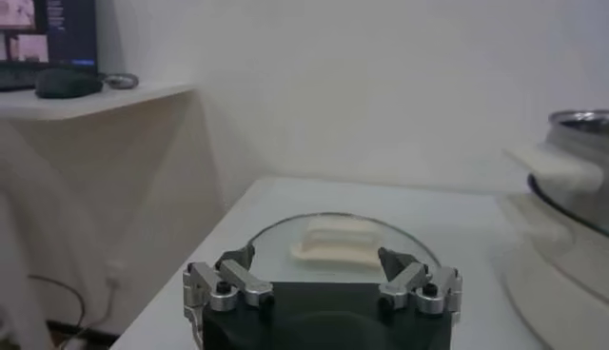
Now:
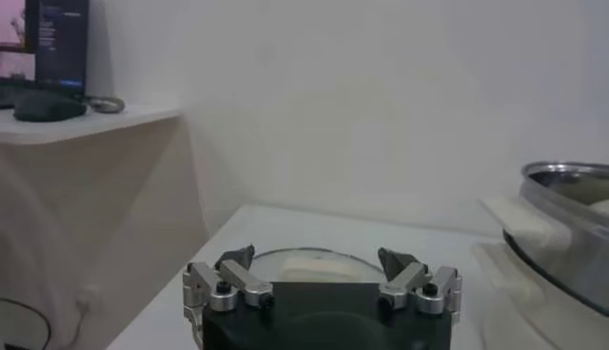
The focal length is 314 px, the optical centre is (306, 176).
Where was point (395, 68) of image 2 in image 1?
[409, 27]
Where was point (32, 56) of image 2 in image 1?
[44, 37]
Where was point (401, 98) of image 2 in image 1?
[416, 59]
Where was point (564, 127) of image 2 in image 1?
[589, 80]
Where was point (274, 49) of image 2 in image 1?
[284, 16]
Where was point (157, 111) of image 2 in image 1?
[171, 86]
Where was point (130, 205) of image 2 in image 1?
[150, 183]
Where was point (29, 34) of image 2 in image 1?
[38, 15]
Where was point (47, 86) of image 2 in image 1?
[61, 66]
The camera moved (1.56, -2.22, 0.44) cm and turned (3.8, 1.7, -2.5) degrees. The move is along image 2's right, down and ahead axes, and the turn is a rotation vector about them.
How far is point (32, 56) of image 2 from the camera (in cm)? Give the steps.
In image 1: (44, 37)
Lens distortion: small
Without the rotation = (44, 37) rotated by (-3.8, -1.7, 2.5) degrees = (41, 47)
Disparity in x = 41 − 32 = 9 px, too small to triangulate
Depth ≈ 69.3 cm
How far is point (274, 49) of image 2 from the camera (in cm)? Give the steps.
In image 1: (284, 16)
Lens distortion: small
Without the rotation = (284, 16) rotated by (-3.8, -1.7, 2.5) degrees = (282, 40)
Disparity in y = 40 − 49 = -9 px, too small to triangulate
Depth ≈ 64.0 cm
